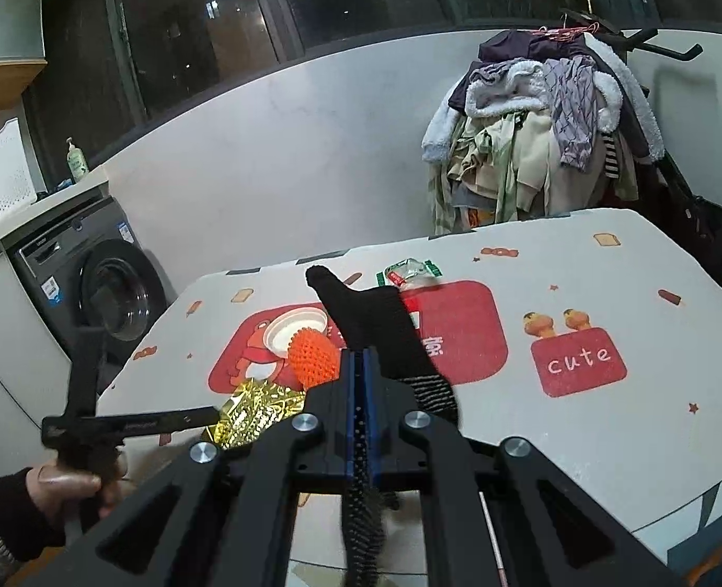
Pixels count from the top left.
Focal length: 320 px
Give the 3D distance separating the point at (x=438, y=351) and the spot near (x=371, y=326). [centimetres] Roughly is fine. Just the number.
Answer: 20
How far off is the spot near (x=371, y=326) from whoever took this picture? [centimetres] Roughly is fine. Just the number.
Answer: 16
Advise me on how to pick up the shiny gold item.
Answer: Pinch a raised fold gently and lift slowly, since it looks thin and crinkly and could tear.
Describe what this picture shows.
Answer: A gripper reaches over a white table with a dark fabric item, a spiky orange object, a pale round dish and shiny packaging on it, with a washing machine and a rack of clothes behind.
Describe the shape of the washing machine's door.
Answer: The washing machine's door is round.
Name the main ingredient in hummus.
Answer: Chickpeas
